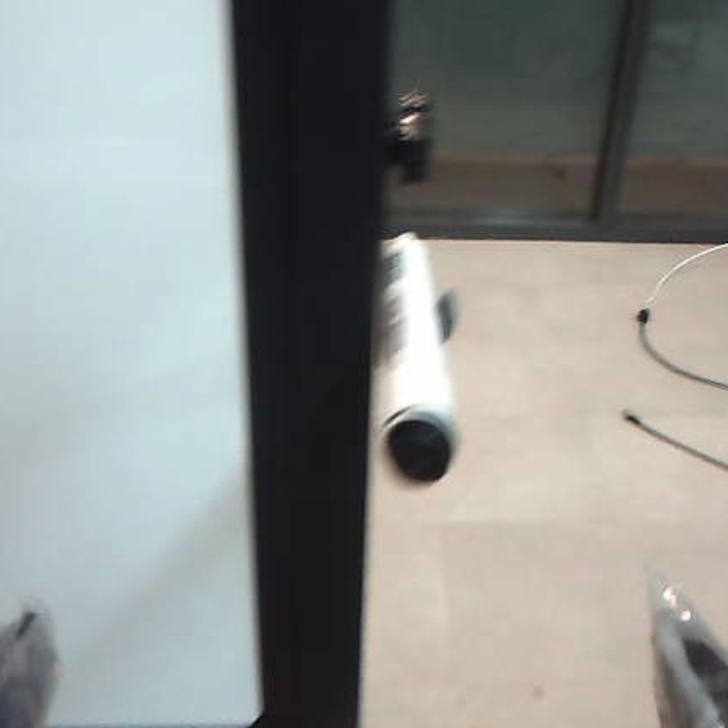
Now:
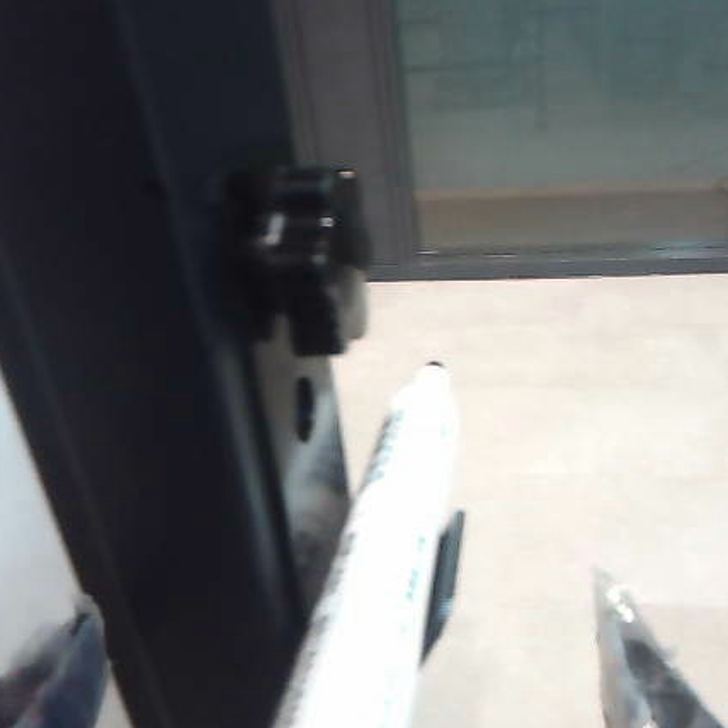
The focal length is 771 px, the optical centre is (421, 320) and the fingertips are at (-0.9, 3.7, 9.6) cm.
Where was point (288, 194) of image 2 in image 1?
[405, 106]
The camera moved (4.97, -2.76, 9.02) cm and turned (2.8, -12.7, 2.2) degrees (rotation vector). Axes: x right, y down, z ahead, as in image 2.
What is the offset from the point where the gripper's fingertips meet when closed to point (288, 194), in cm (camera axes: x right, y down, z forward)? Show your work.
Same point in image 1: (405, 106)
Lens distortion: small
Without the rotation = (405, 106) rotated by (-2.8, 12.7, -2.2) degrees = (569, 140)
Shift in x = 569 - 288 = 281 px
Pixels from centre = 569 - 421 = 148 px
Depth = (focal length × move right - pixels from centre × move ahead) / shift = (771 × 4.97 - 148 × 9.02) / 281 = (3831.87 - 1334.96) / 281 = 2496.91 / 281 = 8.9 cm
Right of the camera = (x - centre x) × depth / focal length = (288 - 421) × 8.9 / 771 = -1.5 cm
Down from the camera = (y - centre y) × depth / focal length = (194 - 320) × 8.9 / 771 = -1.5 cm
Offset = (right, down, depth) - fingertips = (-1.5, -1.5, 8.9) - (-0.9, 3.7, 9.6) = (-0.6, -5.2, -0.7) cm
Between the fingers? no
